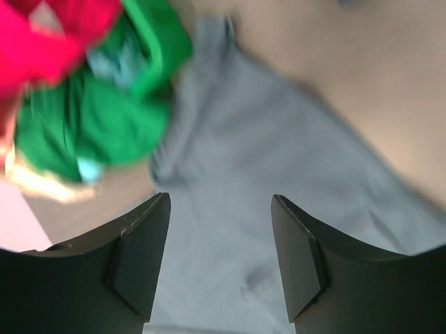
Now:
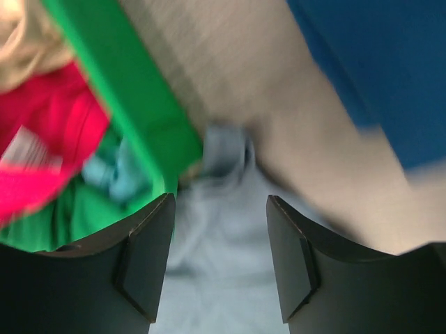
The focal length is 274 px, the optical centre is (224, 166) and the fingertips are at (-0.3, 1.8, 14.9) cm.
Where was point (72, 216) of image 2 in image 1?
[81, 103]
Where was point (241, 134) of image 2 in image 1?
[223, 20]
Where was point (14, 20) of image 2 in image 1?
out of view
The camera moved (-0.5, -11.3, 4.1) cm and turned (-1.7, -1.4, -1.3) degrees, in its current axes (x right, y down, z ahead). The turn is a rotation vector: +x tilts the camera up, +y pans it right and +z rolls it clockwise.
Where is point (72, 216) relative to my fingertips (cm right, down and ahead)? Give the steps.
Same point in image 1: (81, 103)
Lens distortion: small
Corrected for the turn = (81, 103) rotated by (1.7, 1.4, 1.3) degrees = (90, 92)
Parallax in y = 92 - 216 = -124 px
Pixels from centre = 92 - 166 = -74 px
Depth = (focal length * move down - pixels from centre * move ahead) / parallax = (274 * (-11.3) - (-74) * 4.1) / (-124) = (-3096.2 - (-303.4)) / (-124) = -2792.8 / (-124) = 22.5 cm
Right of the camera: about -12.6 cm
Down from the camera: about 4.1 cm
From the fingertips = (right, down, depth) - fingertips = (-12.6, 4.1, 22.5) - (-0.3, 1.8, 14.9) = (-12.3, 2.3, 7.6) cm
Between the fingers? no
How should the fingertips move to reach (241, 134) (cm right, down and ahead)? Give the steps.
Same point in image 1: (223, 20)
Lens distortion: small
Corrected for the turn = (223, 20) rotated by (1.7, 1.4, 1.3) degrees = (233, 9)
Parallax in y = 9 - 134 = -125 px
Pixels from centre = 9 - 166 = -157 px
Depth = (focal length * move down - pixels from centre * move ahead) / parallax = (274 * (-11.3) - (-157) * 4.1) / (-125) = (-3096.2 - (-643.7)) / (-125) = -2452.5 / (-125) = 19.6 cm
Right of the camera = (x - centre x) * depth / focal length = (241 - 224) * 19.6 / 274 = 1.2 cm
Down from the camera = (y - centre y) * depth / focal length = (134 - 166) * 19.6 / 274 = -2.3 cm
From the fingertips = (right, down, depth) - fingertips = (1.2, -2.3, 19.6) - (-0.3, 1.8, 14.9) = (1.5, -4.1, 4.7) cm
Between the fingers? no
